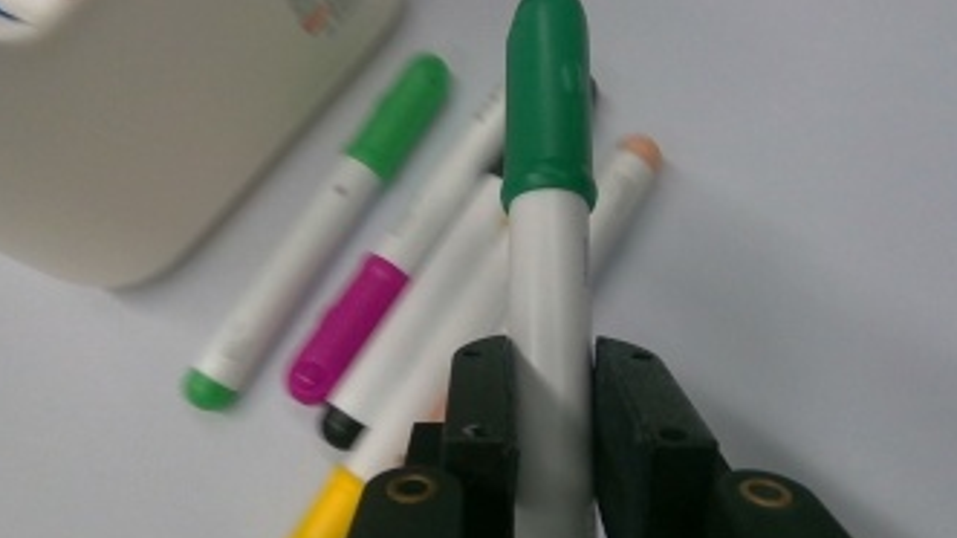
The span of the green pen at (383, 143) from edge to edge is 1.4 cm.
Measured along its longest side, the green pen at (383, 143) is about 13.4 cm.
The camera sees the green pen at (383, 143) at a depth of 20.2 cm.
